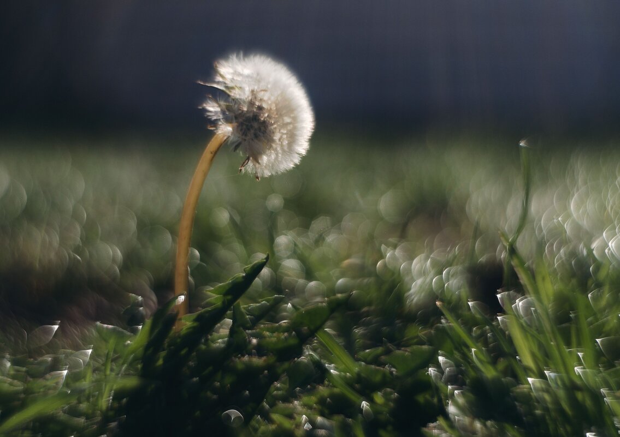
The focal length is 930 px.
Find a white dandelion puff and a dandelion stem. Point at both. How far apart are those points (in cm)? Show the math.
White dandelion puff: at (251, 130), depth ≈ 30.1 cm
Dandelion stem: at (189, 221), depth ≈ 30.4 cm
Gap across the image ≈ 3.6 cm
Depth gap = 30.4 - 30.1 = 0.3 cm
Total distance = √(gap across the image² + depth gap²) = √(3.6² + 0.3²) = 3.6 cm
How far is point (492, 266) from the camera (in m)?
0.390
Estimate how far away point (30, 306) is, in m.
0.388
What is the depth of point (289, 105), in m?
0.305
